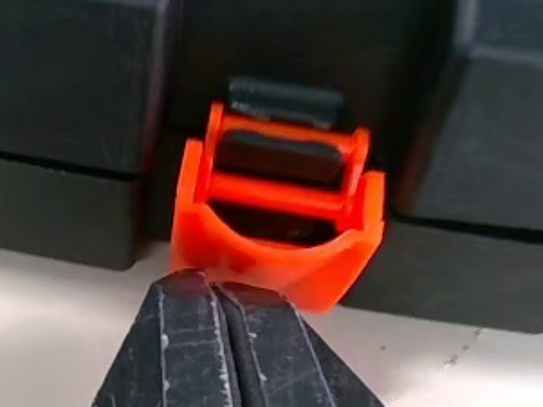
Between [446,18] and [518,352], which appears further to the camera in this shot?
[518,352]

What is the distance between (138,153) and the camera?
0.101m

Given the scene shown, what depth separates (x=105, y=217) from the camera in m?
0.112

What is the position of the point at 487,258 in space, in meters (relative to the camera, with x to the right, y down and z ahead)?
(0.034, 0.009, 0.117)

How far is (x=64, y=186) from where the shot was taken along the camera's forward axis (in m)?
0.107

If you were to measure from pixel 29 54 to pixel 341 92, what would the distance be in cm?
4.2

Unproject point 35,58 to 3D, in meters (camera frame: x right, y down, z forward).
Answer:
(-0.030, -0.019, 0.090)

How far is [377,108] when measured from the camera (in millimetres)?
103

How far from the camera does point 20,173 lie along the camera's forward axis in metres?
0.105

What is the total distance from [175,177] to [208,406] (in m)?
0.055

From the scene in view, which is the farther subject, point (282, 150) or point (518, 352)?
point (518, 352)

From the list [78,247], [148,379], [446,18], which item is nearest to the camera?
[148,379]

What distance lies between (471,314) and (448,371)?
1.1 cm

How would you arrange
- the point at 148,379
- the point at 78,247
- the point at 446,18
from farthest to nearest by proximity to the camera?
the point at 78,247
the point at 446,18
the point at 148,379

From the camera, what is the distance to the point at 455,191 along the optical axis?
0.341 feet

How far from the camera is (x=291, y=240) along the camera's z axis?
0.100 m

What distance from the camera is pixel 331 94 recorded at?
0.101 m

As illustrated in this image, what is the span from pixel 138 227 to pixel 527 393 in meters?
0.074

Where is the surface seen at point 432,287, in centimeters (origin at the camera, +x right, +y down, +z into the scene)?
(2.7, 1.4, 12.5)

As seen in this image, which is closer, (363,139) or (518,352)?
(363,139)

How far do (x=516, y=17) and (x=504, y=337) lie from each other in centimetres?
6.8

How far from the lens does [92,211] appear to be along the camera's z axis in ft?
0.366
